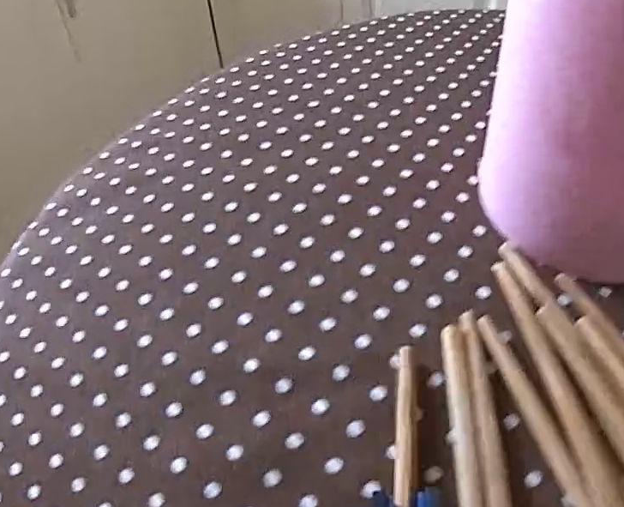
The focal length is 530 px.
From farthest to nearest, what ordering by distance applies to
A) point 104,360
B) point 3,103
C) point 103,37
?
point 103,37 → point 3,103 → point 104,360

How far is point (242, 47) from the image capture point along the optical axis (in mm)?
1418

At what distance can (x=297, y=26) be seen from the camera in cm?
127.8

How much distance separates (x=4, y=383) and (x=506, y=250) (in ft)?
0.586

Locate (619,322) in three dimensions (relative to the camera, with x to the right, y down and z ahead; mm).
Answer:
(98, 18, 148)

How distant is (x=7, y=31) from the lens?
865 mm

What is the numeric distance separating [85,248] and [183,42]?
4.259 ft

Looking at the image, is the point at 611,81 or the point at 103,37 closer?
the point at 611,81

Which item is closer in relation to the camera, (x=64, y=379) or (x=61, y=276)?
(x=64, y=379)

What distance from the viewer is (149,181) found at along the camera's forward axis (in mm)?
218

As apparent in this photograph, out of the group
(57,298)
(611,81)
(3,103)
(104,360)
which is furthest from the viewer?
(3,103)

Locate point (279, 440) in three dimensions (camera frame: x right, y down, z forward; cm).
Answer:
(-0.9, 4.9, 13.5)

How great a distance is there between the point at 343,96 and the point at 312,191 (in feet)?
0.229

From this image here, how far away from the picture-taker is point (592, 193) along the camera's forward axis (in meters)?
0.137

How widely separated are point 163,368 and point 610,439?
13.2 cm

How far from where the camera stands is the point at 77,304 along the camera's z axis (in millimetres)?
178

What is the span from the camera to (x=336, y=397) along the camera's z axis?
14.2 centimetres

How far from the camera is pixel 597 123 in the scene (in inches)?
4.81

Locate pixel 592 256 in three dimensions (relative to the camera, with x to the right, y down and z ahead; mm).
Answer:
(88, -2, 152)

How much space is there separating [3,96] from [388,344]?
1078mm

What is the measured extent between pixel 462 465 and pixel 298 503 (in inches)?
1.71

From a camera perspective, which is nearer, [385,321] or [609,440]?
[609,440]

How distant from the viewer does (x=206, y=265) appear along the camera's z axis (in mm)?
182
